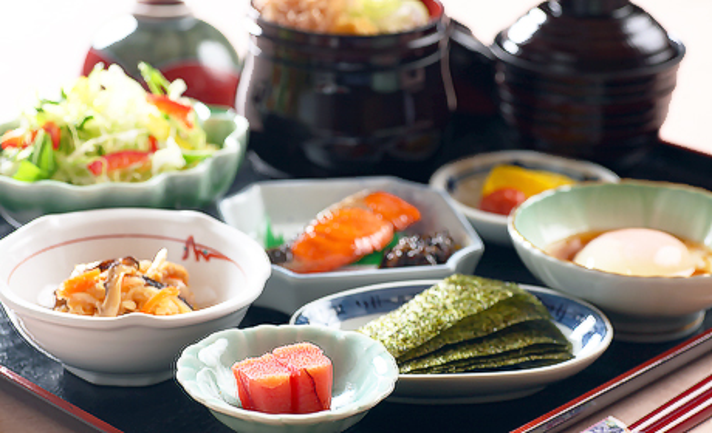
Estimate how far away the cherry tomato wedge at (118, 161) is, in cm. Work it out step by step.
Endpoints: (87, 168), (150, 152)
True span ≈ 3.4 cm
Span in the image = √((150 − 87)² + (168 − 152)²) = 65 px
Focal length ≈ 2570 px
Distance from the camera = focal length × true span / span in the image = 2570 × 3.4 / 65 = 134.4 cm
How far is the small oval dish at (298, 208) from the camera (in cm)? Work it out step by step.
Endpoints: (255, 300), (484, 247)
True span ≈ 12.6 cm
Span in the image = √((484 − 255)² + (300 − 247)²) = 235 px
Distance from the camera = focal length × true span / span in the image = 2570 × 12.6 / 235 = 137.8 cm
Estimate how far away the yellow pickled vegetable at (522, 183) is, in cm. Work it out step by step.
Endpoints: (485, 178), (574, 183)
True span ≈ 4.9 cm
Span in the image = √((574 − 485)² + (183 − 178)²) = 89 px
Distance from the camera = focal length × true span / span in the image = 2570 × 4.9 / 89 = 141.5 cm
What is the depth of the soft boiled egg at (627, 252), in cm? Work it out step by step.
Endpoints: (574, 256), (696, 264)
True span ≈ 6.2 cm
Span in the image = √((696 − 574)² + (264 − 256)²) = 122 px
Distance from the camera = focal length × true span / span in the image = 2570 × 6.2 / 122 = 130.6 cm
